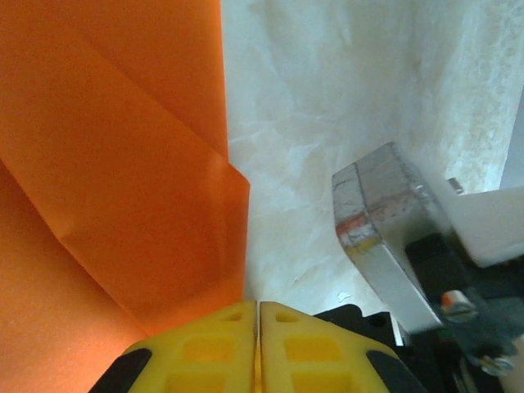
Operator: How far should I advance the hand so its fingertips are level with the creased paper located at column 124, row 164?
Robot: 8 millimetres
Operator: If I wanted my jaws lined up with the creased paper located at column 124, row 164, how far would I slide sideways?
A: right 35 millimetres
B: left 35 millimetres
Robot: B
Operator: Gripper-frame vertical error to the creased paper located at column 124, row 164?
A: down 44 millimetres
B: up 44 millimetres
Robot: B
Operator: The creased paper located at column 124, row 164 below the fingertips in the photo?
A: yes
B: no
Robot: B
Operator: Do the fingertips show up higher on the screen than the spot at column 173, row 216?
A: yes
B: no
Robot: B
